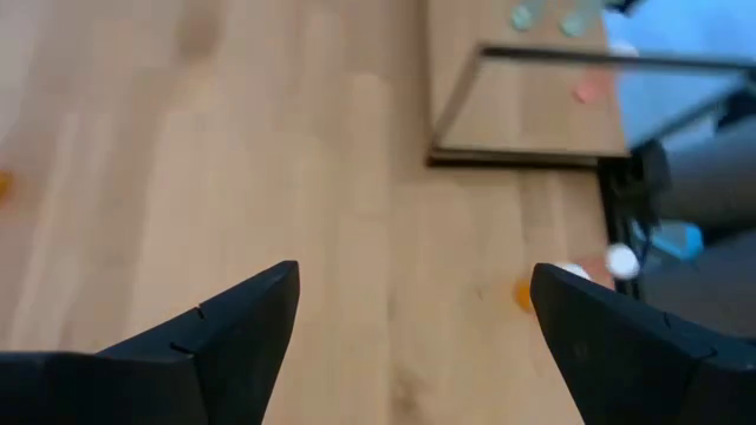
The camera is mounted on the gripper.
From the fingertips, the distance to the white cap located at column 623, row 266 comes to 0.298 metres.
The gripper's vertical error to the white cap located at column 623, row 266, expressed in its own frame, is 0.098 metres down.
